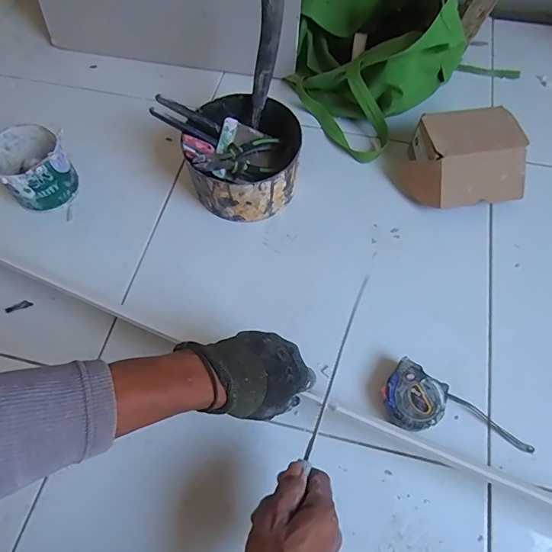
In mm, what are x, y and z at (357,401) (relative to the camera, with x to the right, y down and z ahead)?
(99, 153, 521)

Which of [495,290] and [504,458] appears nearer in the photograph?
[504,458]

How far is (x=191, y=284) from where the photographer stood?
628mm

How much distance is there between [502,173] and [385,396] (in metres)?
0.378

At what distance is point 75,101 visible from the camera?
799 millimetres

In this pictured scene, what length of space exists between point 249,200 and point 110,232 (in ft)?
0.724

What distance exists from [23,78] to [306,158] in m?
0.580

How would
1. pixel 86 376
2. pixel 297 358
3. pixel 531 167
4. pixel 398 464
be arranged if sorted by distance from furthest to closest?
pixel 531 167, pixel 398 464, pixel 297 358, pixel 86 376

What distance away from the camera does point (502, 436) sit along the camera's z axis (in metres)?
0.517

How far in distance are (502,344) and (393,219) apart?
23.5 centimetres

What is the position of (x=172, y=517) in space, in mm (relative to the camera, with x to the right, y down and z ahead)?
(-116, 271, 479)

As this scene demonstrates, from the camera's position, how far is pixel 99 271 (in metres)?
0.608

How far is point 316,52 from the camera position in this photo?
2.527 ft

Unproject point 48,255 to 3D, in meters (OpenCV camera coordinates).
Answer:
(-0.333, -0.031, 0.625)

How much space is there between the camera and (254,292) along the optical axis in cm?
63.4

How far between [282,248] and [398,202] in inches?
7.98

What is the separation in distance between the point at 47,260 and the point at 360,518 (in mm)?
531

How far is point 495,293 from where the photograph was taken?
60.6cm

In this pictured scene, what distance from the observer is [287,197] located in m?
0.658

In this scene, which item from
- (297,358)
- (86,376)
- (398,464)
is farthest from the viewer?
(398,464)

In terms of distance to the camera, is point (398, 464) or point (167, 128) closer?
point (398, 464)

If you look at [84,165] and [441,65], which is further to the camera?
[84,165]

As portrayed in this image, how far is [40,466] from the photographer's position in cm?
29.4
